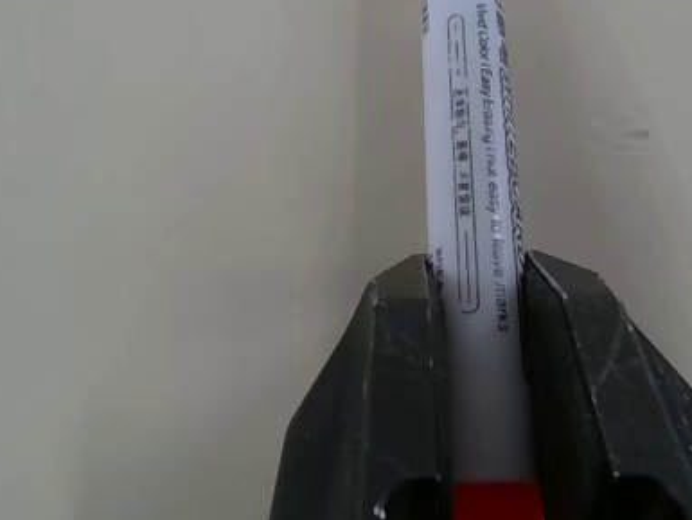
[request] How far are pixel (669, 198) and the red marker @ (477, 188) from each other?
[reply] 3 cm
[request] Estimate the distance between the camera and the red marker @ (477, 188).
(1) 5 cm (2) 1 cm (3) 2 cm (4) 10 cm
[reply] (4)
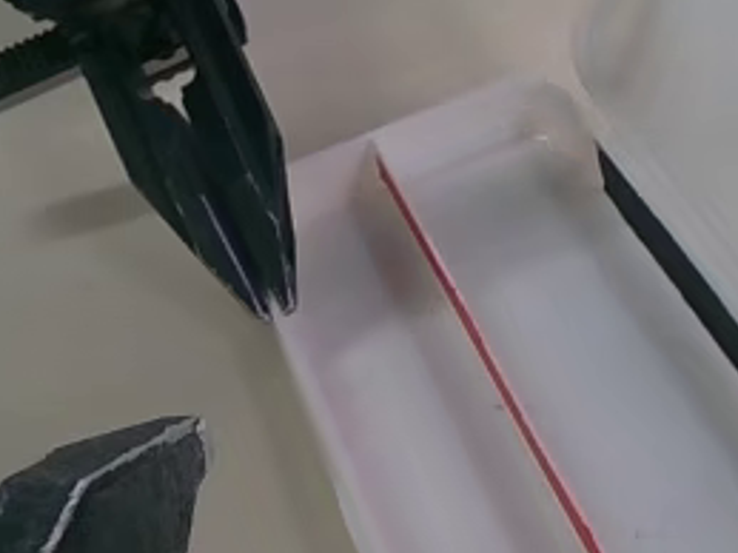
[request] How far are pixel (354, 272) and pixel (465, 346) from each other?
(1) 5 cm (2) 3 cm
[reply] (2)
[request] Estimate the distance between the camera and pixel (485, 89).
(1) 28 cm (2) 16 cm (3) 5 cm (4) 9 cm
[reply] (1)
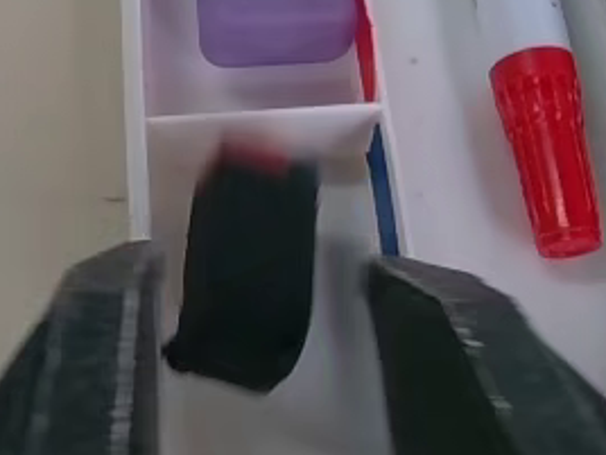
[request] How far are pixel (340, 75) and pixel (600, 272) from each other?
[reply] 5 cm
[request] Estimate the distance between the camera and pixel (93, 318).
(1) 8 cm (2) 1 cm (3) 2 cm (4) 4 cm
[reply] (1)
